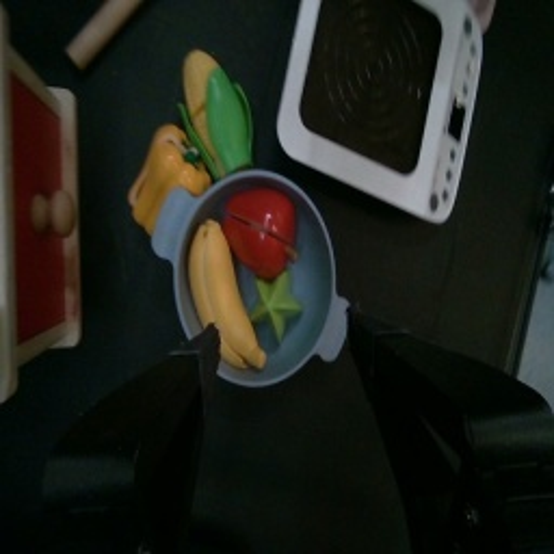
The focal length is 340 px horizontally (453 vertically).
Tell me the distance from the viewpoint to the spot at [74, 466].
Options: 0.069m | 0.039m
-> 0.069m
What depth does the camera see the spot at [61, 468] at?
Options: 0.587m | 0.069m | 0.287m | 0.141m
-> 0.069m
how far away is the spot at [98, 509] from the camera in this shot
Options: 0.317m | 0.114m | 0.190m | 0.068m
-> 0.068m
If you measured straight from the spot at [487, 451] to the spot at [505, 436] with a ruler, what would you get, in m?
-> 0.005m.
